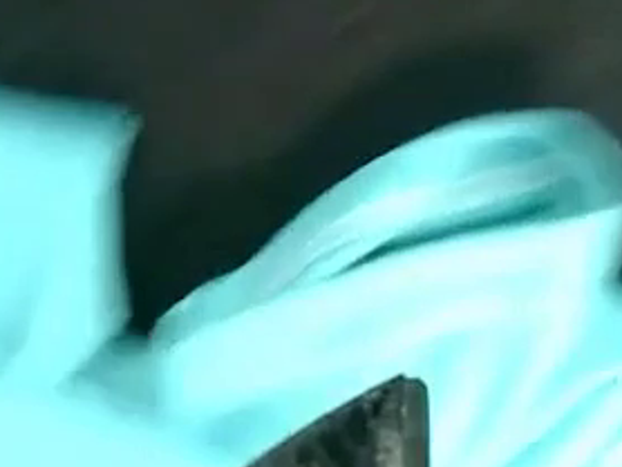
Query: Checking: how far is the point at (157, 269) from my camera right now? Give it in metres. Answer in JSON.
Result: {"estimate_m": 0.244}
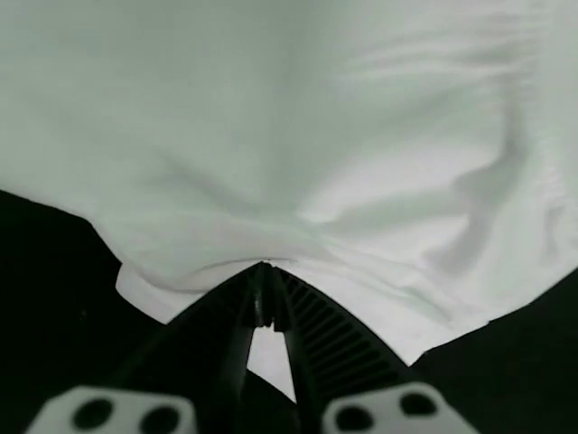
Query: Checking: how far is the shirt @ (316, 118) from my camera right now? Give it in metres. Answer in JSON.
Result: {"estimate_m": 0.135}
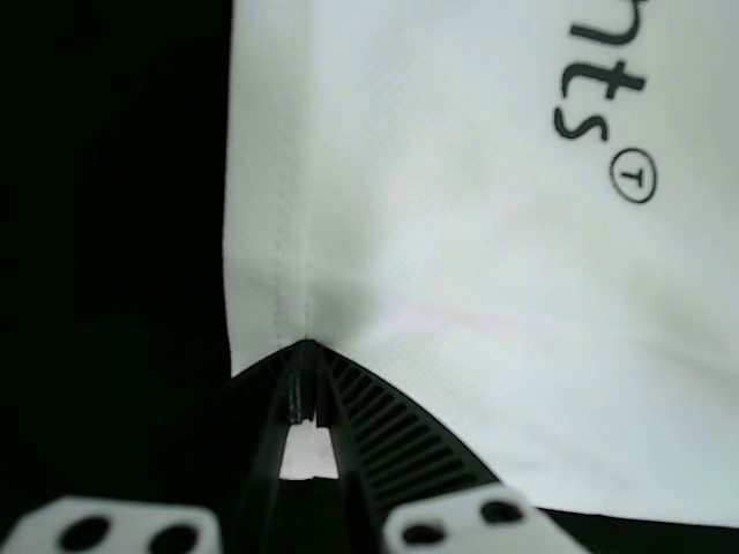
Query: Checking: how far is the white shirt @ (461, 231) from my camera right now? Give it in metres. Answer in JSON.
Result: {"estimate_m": 0.142}
